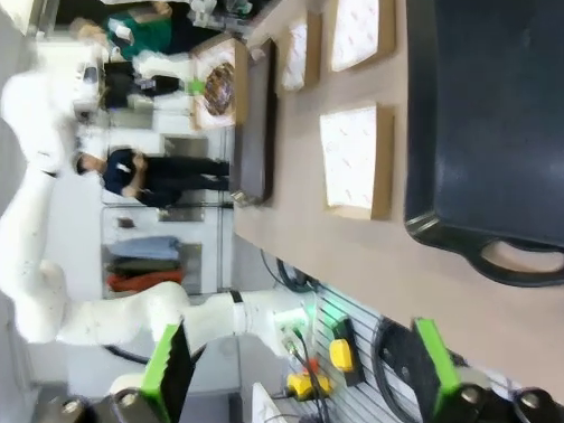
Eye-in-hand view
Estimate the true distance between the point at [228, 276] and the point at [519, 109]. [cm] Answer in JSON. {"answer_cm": 432.7}
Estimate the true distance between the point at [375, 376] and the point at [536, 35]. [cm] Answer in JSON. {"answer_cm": 63.8}
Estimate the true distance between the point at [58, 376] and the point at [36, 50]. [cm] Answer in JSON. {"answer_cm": 350.4}
